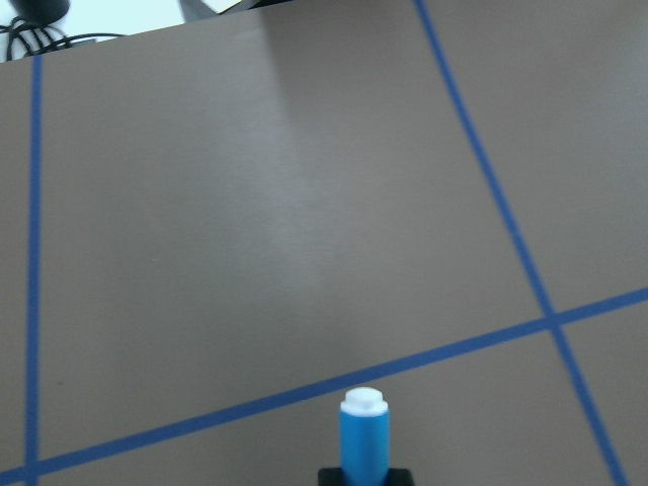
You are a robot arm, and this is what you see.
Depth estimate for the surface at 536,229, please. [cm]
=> Around 40.5 cm
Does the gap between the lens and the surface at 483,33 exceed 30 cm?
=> Yep
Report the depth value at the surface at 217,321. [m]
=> Around 0.376 m
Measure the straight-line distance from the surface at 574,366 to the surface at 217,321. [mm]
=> Around 281 mm
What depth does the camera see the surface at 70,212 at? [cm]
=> Around 41.6 cm
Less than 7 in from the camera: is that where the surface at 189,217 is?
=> Nope
